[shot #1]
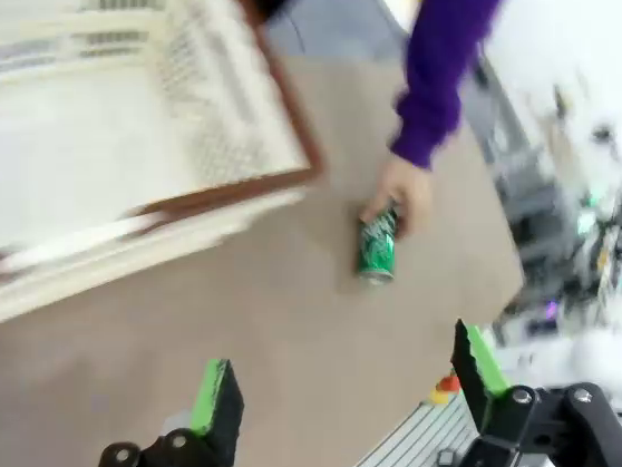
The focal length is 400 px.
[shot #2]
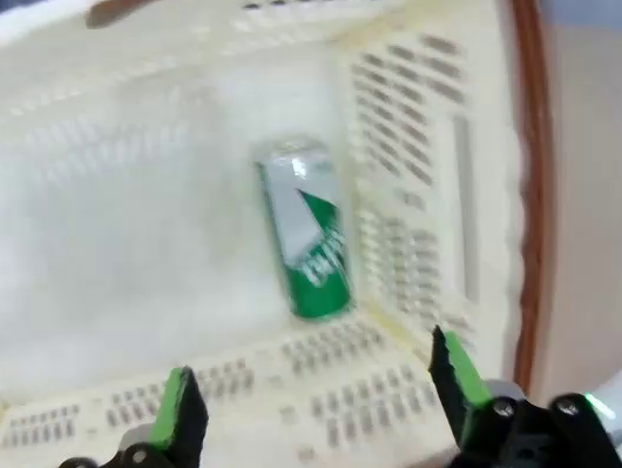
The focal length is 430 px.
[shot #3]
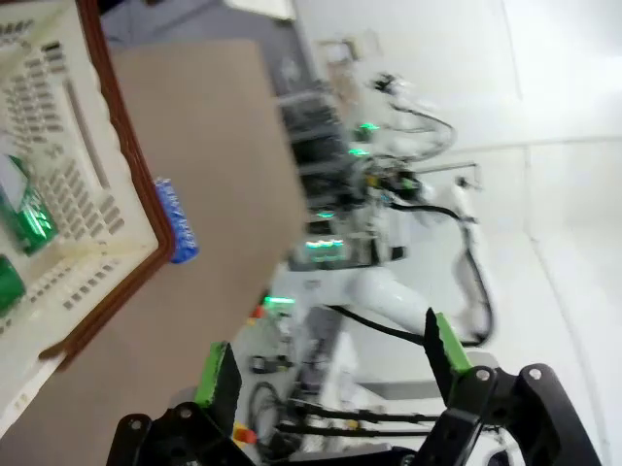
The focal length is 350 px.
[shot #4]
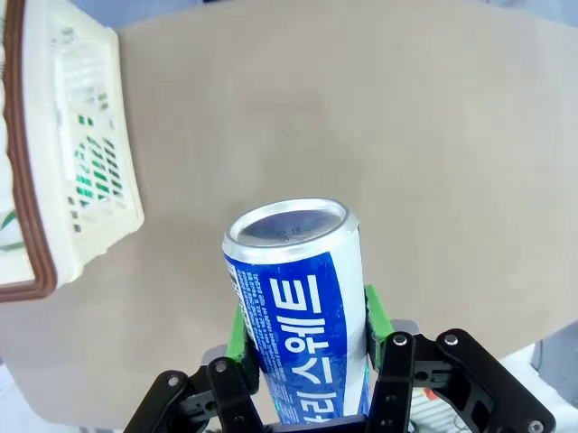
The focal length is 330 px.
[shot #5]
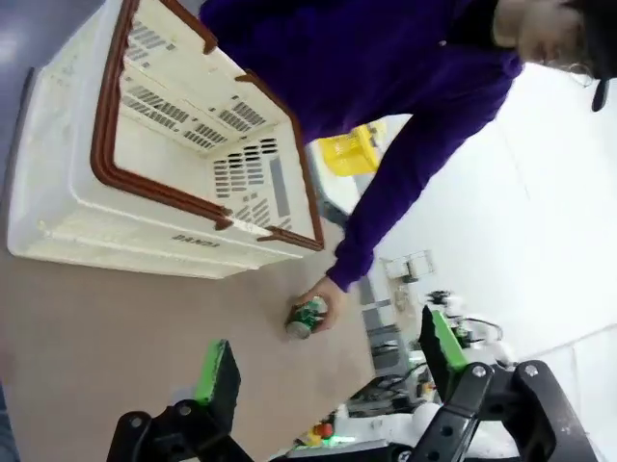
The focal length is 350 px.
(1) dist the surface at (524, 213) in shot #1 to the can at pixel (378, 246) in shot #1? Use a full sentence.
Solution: Taking depth into account, the surface at (524, 213) in shot #1 and the can at pixel (378, 246) in shot #1 are 227.8 centimetres apart.
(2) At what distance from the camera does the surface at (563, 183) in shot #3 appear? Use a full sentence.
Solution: The camera is separated from the surface at (563, 183) in shot #3 by 352.9 centimetres.
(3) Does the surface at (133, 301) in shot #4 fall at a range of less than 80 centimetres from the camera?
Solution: yep
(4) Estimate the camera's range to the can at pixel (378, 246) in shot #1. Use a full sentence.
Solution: The can at pixel (378, 246) in shot #1 appears at a camera distance of 54.2 centimetres.
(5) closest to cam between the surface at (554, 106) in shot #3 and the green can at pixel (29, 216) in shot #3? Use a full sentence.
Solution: From the camera's viewpoint, the closer of the surface at (554, 106) in shot #3 and the green can at pixel (29, 216) in shot #3 is the green can at pixel (29, 216) in shot #3.
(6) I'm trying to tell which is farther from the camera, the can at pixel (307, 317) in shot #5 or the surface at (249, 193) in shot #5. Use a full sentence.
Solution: Comparing the surface at (249, 193) in shot #5 and the can at pixel (307, 317) in shot #5, the more distant object is the can at pixel (307, 317) in shot #5.
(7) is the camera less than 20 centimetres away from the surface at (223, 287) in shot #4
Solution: nope
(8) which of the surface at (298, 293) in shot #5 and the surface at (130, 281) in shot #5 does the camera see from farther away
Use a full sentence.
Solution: Measured from the camera, the farther of the surface at (298, 293) in shot #5 and the surface at (130, 281) in shot #5 is the surface at (298, 293) in shot #5.
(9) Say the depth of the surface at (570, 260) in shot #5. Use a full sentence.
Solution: The surface at (570, 260) in shot #5 lies at roughly 333.0 centimetres from the camera.
